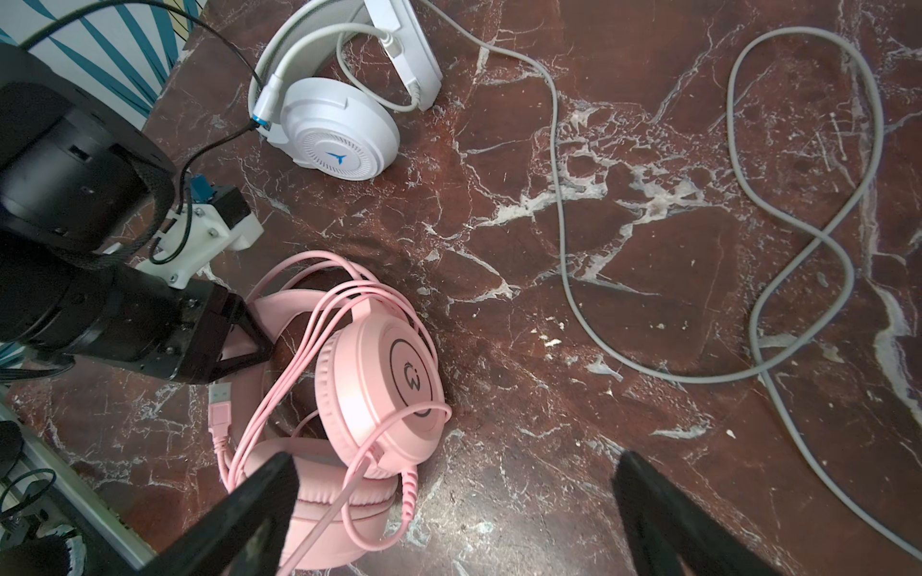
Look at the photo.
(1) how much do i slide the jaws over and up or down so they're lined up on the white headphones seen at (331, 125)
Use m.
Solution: 0.092 left, 0.076 up
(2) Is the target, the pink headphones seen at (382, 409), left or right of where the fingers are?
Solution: left
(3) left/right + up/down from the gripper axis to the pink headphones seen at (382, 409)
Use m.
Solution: 0.038 left, 0.056 down
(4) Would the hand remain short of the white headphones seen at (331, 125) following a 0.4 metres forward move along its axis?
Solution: No
